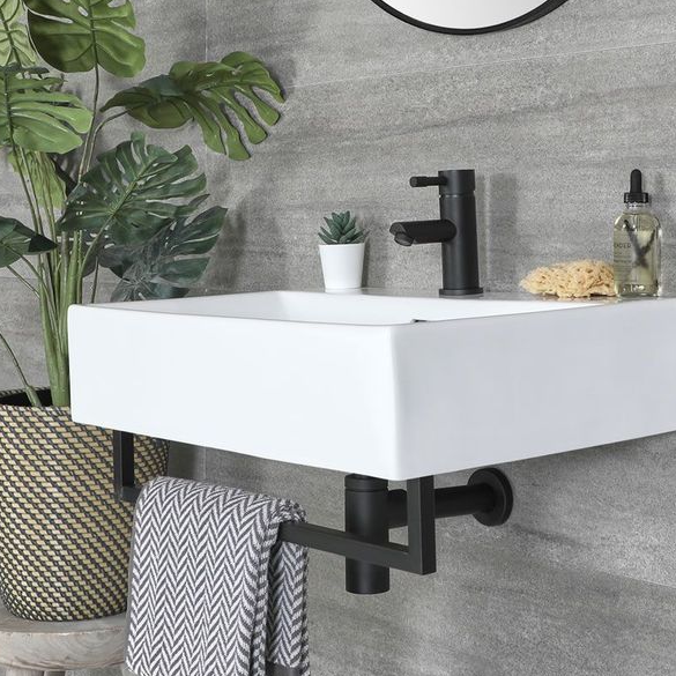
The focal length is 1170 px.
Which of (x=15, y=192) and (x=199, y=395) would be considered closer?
(x=199, y=395)

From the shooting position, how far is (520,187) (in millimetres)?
1512

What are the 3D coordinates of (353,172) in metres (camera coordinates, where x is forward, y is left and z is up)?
(1.73, -0.02, 0.25)

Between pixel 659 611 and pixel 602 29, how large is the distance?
70cm

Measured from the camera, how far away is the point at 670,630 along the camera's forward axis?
4.56ft

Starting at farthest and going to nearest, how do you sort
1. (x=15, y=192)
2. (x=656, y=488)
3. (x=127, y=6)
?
(x=15, y=192) → (x=127, y=6) → (x=656, y=488)

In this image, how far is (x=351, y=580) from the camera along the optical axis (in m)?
1.33

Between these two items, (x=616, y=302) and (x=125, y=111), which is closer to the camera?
(x=616, y=302)

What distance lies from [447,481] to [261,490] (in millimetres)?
393

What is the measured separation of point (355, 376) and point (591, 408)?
0.28 meters

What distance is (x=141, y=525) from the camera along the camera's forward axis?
1.50 meters

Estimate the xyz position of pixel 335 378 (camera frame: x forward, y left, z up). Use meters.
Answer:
(1.11, 0.00, -0.04)

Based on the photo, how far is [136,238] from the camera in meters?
1.75

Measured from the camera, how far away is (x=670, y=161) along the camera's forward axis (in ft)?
4.44

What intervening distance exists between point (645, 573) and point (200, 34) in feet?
3.76

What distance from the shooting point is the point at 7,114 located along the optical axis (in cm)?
166

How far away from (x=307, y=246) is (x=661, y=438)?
0.65 m

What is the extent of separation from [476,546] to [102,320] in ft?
1.99

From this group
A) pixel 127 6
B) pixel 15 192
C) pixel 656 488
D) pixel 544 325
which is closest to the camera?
pixel 544 325

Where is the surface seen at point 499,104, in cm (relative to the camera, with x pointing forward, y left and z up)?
(153, -21, 31)

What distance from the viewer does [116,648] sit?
181 cm

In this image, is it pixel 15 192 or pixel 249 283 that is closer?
pixel 249 283

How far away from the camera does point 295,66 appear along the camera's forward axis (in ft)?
5.93
